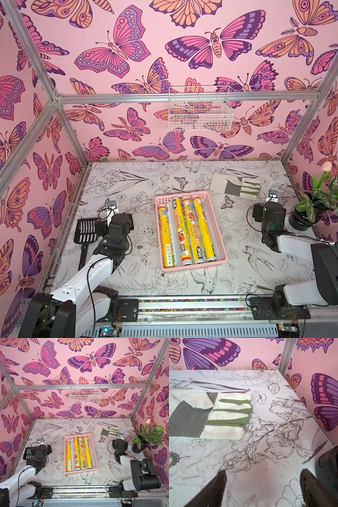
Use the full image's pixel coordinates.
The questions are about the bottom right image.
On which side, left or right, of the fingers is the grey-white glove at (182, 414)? Going by the photo, left.
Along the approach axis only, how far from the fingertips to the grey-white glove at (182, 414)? Around 133 mm forward.
